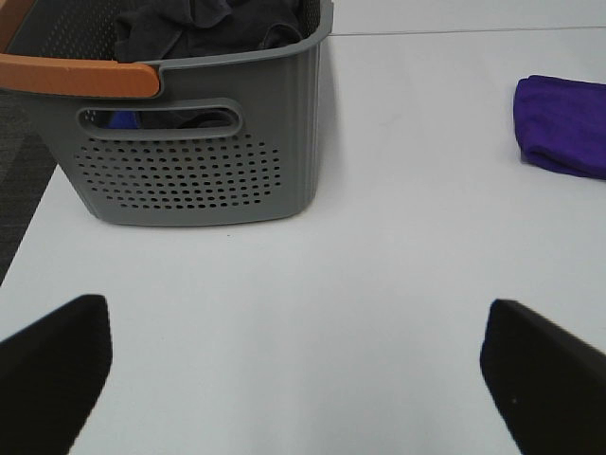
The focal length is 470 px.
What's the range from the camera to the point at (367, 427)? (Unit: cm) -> 33.1
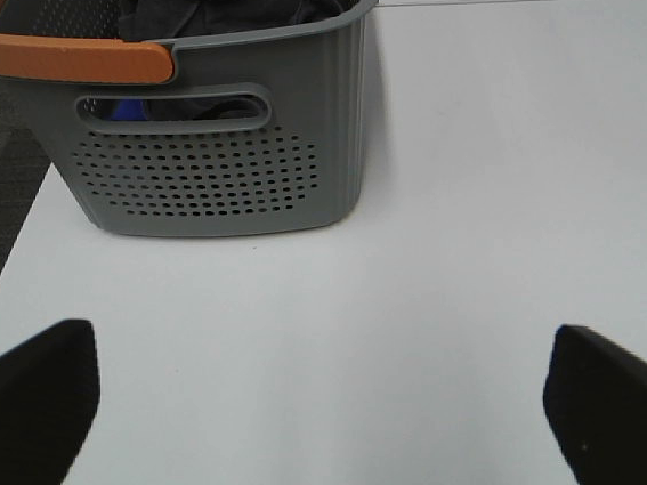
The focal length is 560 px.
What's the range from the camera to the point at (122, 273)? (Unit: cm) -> 44.0
